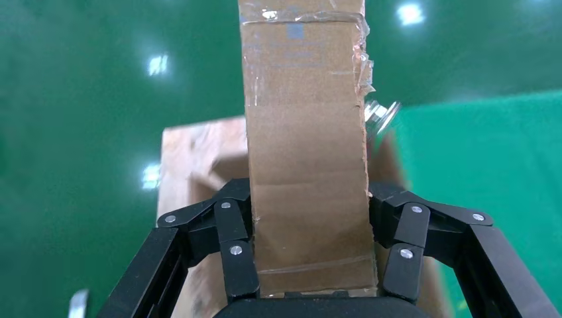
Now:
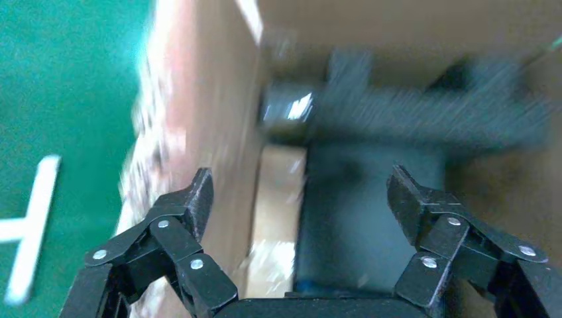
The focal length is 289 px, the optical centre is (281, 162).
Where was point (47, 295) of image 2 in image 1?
out of view
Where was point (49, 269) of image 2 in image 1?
out of view
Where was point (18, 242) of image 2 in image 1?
out of view
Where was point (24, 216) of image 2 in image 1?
out of view
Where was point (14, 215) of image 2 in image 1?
out of view
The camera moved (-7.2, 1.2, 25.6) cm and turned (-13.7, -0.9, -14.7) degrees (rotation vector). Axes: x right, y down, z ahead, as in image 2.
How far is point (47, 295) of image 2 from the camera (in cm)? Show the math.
Same point in image 1: out of view, so can't triangulate
Depth ≈ 36.8 cm
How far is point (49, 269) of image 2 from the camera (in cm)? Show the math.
Same point in image 1: out of view, so can't triangulate
Depth ≈ 36.7 cm
